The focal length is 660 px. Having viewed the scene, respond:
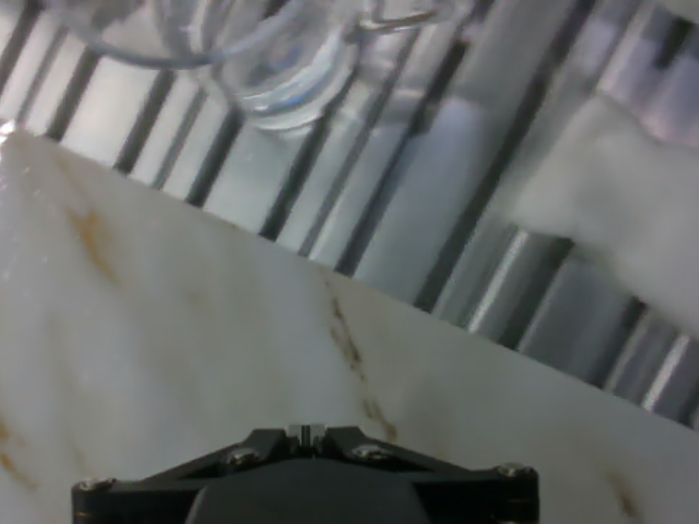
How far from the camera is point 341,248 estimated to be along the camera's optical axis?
302 mm

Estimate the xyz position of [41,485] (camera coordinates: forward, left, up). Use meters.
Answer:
(0.318, 0.151, -0.109)

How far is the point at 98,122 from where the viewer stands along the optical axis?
31.4 cm

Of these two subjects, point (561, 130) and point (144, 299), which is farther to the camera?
point (144, 299)

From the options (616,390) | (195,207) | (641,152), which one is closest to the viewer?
(641,152)

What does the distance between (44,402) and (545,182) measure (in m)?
0.25

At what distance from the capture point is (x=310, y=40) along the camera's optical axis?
258 mm

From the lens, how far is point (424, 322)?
0.968 feet

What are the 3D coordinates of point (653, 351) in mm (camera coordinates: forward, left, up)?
(287, -128, -38)

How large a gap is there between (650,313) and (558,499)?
89 mm

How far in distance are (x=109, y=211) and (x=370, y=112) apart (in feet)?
0.44

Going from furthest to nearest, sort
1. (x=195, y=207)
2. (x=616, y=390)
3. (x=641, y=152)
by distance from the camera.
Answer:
1. (x=195, y=207)
2. (x=616, y=390)
3. (x=641, y=152)

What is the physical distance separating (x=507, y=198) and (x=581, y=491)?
0.13 meters

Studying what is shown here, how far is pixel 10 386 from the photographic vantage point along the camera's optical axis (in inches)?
12.55

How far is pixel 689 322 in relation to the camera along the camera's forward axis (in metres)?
0.27

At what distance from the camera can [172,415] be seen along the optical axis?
1.014 feet

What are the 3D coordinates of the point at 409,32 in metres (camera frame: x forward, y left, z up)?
(0.296, -0.027, 0.103)

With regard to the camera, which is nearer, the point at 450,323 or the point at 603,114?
the point at 603,114

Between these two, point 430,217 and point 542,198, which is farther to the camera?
point 430,217

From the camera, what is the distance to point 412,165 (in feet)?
0.97

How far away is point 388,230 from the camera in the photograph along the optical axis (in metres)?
0.30

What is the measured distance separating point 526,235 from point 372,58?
0.10 meters

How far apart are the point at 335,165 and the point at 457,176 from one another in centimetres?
5.5
